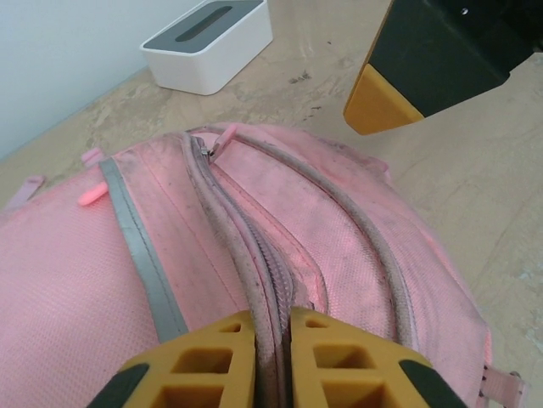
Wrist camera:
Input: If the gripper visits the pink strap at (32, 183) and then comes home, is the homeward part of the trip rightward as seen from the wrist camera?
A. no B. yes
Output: B.
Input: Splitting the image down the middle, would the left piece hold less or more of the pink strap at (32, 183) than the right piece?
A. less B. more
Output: B.
